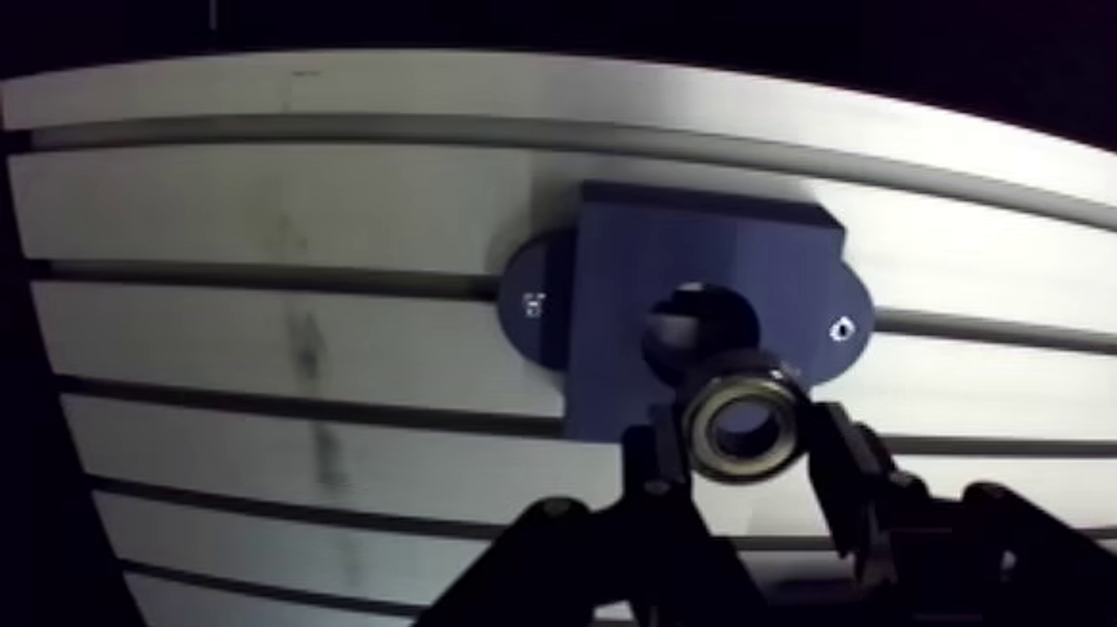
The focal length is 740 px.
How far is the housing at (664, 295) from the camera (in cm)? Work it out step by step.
Real size ≈ 10.2 cm
Opposite edges: (504, 333), (839, 255)
Apparent size = √((839 − 504)² + (333 − 255)²) = 344 px
Distance = focal length × real size ÷ apparent size = 740 × 10.2 ÷ 344 = 21.9 cm
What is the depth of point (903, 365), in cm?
24.7
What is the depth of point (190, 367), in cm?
23.6
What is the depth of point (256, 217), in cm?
21.3
